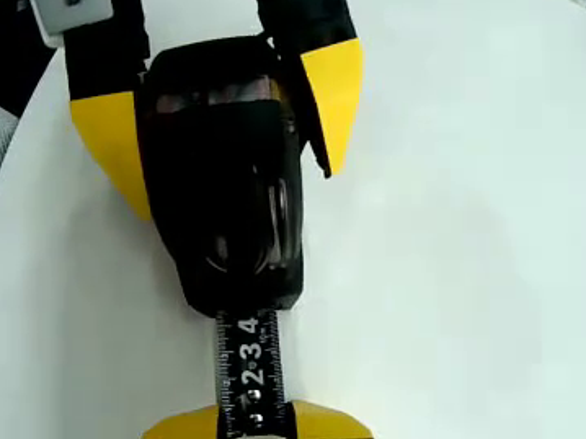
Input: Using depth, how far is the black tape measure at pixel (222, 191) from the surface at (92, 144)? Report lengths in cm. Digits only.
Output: 4.7
